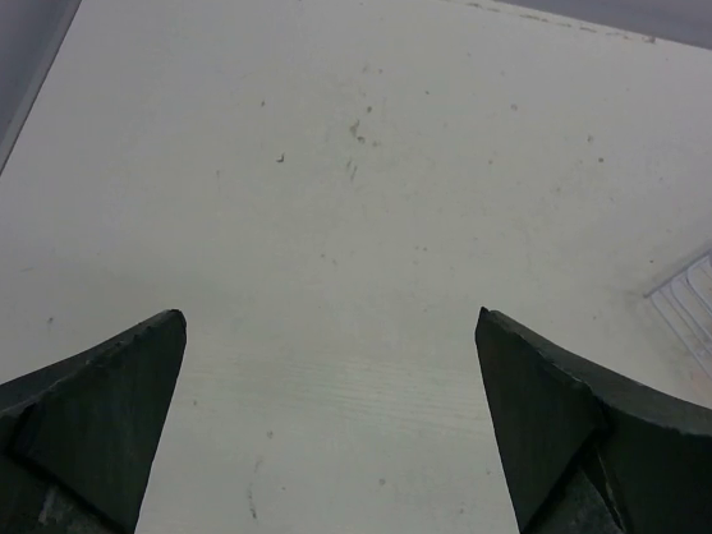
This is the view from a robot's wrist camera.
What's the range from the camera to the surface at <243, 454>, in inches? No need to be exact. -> It's about 15 inches away.
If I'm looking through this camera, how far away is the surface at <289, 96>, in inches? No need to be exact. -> That's 20 inches.
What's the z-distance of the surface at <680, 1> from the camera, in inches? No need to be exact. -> Somewhere near 24 inches.
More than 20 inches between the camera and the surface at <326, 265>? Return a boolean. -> False
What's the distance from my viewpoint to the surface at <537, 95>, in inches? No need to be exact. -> Roughly 22 inches.
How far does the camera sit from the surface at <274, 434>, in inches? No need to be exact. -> Roughly 15 inches from the viewpoint.
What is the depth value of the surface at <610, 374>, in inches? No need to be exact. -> Close to 4 inches.
